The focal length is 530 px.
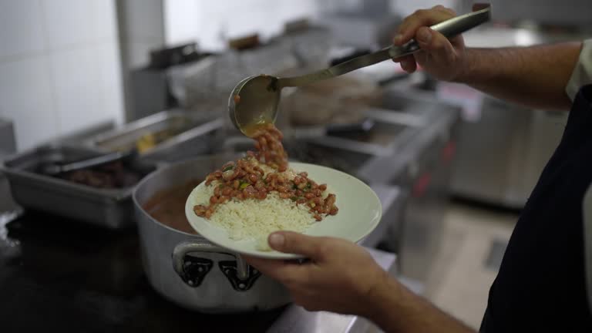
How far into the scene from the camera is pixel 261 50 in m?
2.04

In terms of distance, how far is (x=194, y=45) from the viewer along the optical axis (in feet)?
6.58

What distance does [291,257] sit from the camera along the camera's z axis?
712 mm

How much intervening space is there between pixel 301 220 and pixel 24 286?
0.60m

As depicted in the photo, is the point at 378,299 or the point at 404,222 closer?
the point at 378,299

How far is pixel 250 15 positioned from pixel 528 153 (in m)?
1.80

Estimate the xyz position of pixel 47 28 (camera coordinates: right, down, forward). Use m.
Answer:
(-0.82, -0.45, 1.75)

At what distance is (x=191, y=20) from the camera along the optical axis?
240 cm

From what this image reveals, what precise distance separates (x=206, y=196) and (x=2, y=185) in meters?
0.80

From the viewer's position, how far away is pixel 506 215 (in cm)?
338

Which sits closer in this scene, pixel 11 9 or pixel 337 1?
pixel 11 9

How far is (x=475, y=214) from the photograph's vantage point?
338 cm

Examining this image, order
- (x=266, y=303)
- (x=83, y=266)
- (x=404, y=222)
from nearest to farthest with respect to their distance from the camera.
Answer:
1. (x=266, y=303)
2. (x=83, y=266)
3. (x=404, y=222)

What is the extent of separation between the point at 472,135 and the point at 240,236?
278 cm

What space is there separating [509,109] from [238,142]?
231 centimetres

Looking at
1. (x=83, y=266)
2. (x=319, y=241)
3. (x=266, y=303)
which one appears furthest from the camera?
(x=83, y=266)

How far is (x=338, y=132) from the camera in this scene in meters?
1.97

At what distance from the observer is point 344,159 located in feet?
5.95

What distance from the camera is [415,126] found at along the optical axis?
2180 mm

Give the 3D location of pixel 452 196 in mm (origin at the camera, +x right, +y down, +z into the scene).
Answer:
(1029, 196, 3514)

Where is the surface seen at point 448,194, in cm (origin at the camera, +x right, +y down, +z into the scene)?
(78, 14, 274)

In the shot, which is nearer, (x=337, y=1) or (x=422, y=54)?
(x=422, y=54)

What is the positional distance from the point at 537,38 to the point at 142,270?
304cm
